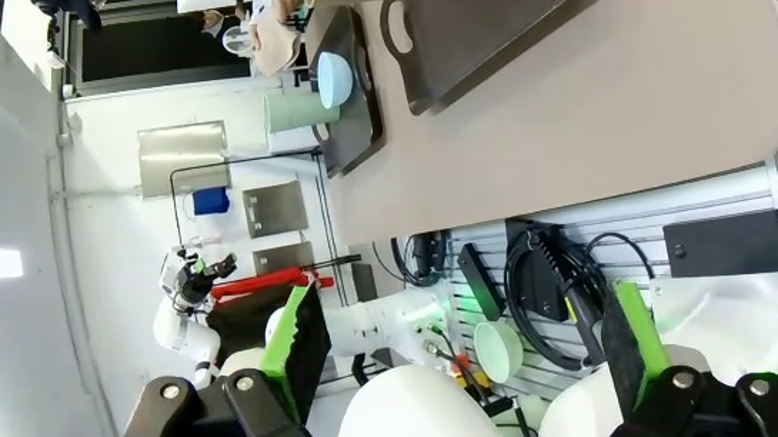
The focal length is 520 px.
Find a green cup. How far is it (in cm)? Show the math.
Position in the image: (289, 109)
Opposite edges: (298, 91), (303, 127)
Span in pixels = √((303 - 298)² + (127 - 91)²) = 36 px
True span ≈ 7.7 cm
Depth = focal length × true span / span in pixels = 520 × 7.7 / 36 = 111.2 cm
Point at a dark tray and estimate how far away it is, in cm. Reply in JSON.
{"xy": [493, 2], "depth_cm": 54.8}
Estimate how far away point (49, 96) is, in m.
3.421
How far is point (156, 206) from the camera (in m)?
4.049
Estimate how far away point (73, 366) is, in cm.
311.6
